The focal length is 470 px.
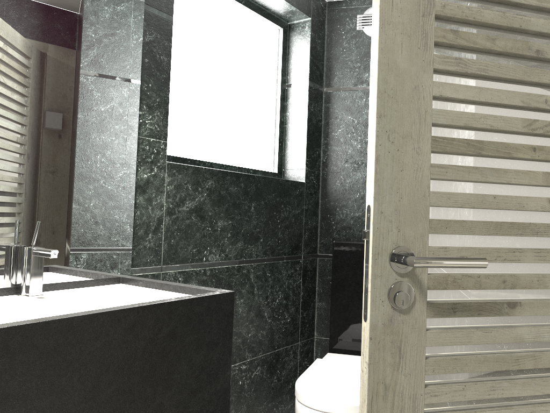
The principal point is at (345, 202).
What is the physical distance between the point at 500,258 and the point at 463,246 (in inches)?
3.8

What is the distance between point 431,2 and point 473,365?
34.5 inches

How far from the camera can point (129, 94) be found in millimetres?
1891

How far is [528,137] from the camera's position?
1.21m

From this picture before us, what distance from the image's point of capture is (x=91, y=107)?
5.77 feet

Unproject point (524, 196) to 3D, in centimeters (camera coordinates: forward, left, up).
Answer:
(118, -45, 2)

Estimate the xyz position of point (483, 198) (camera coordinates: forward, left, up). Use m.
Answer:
(1.15, -0.34, 0.01)

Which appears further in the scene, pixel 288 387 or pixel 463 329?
pixel 288 387

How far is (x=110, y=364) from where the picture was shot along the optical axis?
1.23m

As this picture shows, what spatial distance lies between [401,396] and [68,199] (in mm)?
1360

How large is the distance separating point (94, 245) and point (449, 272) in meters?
1.36

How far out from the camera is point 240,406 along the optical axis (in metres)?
2.53

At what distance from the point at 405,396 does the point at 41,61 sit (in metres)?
1.59

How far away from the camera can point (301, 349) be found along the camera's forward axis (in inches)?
118

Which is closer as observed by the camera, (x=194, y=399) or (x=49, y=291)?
(x=194, y=399)

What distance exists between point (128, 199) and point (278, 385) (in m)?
1.50

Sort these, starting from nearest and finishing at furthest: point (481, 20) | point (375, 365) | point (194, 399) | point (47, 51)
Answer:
point (375, 365)
point (481, 20)
point (194, 399)
point (47, 51)

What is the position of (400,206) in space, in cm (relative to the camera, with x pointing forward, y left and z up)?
(109, -13, -1)

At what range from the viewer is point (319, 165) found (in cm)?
315

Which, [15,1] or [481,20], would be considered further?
[15,1]

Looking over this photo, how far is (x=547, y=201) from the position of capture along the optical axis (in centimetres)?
120

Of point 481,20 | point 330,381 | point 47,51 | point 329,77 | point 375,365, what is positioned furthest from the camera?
point 329,77

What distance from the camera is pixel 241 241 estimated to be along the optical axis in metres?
2.52
